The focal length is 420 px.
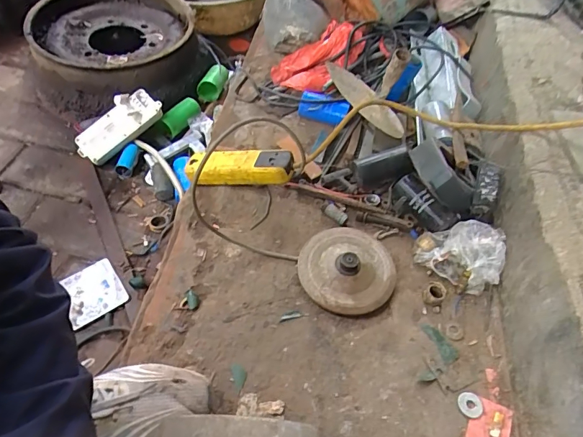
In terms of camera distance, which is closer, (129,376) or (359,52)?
(129,376)

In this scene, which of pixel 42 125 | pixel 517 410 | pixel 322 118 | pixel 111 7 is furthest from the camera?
pixel 111 7

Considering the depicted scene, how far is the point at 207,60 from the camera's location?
115.3 cm

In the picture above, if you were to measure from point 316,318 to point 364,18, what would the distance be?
692 millimetres

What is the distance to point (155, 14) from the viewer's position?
125.0 centimetres

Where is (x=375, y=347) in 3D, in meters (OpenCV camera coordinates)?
(0.115, 0.177, 0.583)

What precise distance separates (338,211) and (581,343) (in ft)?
1.222

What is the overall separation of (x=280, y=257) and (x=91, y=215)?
484 mm

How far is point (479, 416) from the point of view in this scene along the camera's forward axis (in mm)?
535

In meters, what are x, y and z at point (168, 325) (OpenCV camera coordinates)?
(-0.175, 0.154, 0.607)

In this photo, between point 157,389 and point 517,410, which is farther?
point 517,410

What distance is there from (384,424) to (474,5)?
0.936 meters

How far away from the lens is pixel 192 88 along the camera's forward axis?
1106 millimetres

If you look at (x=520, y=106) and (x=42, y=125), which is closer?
(x=520, y=106)

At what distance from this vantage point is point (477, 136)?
2.498 ft

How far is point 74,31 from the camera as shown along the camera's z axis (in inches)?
46.01

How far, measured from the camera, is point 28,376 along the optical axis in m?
0.279

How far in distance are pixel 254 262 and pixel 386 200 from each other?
0.835ft

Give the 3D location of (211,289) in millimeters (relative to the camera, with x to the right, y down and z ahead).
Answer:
(-120, 106, 635)

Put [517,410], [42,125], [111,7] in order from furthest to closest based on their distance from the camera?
[111,7] > [42,125] > [517,410]

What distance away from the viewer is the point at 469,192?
0.658 meters

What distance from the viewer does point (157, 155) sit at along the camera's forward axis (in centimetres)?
94.4

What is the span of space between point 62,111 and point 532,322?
1131 mm
